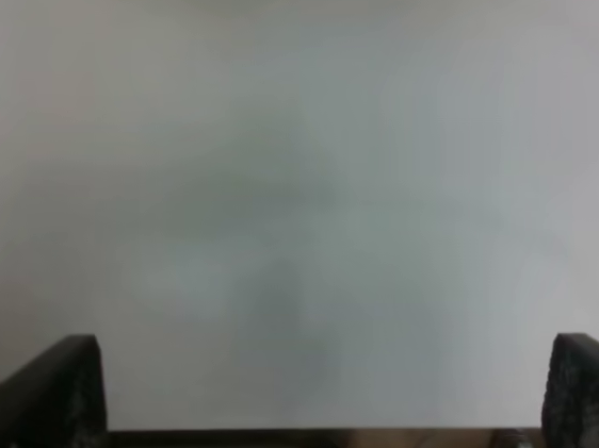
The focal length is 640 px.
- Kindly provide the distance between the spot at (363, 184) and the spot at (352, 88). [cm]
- 4.8 centimetres
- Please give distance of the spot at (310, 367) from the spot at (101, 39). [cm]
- 19.4 centimetres
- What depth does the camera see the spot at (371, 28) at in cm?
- 31.6 centimetres
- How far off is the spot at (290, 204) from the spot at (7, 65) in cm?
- 16.2 centimetres
